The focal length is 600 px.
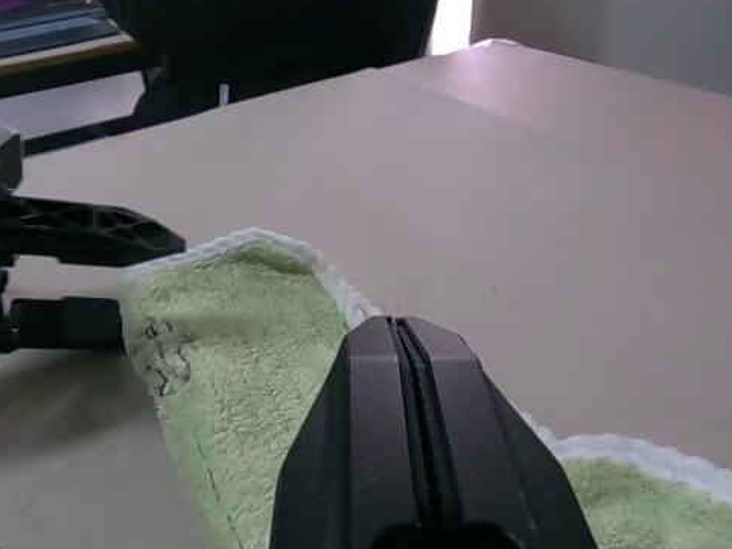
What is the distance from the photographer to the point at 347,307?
0.833 feet

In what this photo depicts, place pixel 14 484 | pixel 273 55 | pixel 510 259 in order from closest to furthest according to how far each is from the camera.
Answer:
pixel 14 484
pixel 510 259
pixel 273 55

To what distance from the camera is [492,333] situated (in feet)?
0.884

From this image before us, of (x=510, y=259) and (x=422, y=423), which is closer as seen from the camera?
(x=422, y=423)

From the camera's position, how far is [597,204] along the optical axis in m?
0.372

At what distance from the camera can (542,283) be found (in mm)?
303

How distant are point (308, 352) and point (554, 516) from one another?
176 millimetres

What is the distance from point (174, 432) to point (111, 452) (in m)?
0.033

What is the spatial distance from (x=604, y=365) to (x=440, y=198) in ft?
0.566

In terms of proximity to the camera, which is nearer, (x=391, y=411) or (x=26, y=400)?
(x=391, y=411)

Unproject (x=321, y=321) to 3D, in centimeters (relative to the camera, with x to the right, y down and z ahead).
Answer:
(-1.8, 1.9, 24.7)

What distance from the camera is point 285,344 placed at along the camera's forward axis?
23.5 centimetres

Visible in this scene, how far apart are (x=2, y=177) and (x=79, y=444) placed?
0.425 feet

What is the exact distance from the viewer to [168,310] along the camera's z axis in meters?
0.248

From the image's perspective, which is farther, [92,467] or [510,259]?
[510,259]

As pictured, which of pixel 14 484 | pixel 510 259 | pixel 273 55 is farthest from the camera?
pixel 273 55

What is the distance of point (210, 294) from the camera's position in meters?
0.253

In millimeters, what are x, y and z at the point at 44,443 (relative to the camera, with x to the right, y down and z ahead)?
(-130, 69, 235)

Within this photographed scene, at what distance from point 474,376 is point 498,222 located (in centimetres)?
29.4

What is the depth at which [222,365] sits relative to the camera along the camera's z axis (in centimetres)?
22.8

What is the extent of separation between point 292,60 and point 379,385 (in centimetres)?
84.3

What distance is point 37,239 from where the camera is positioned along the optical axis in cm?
22.7

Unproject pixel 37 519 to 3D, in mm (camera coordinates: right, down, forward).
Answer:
(-119, 89, 208)
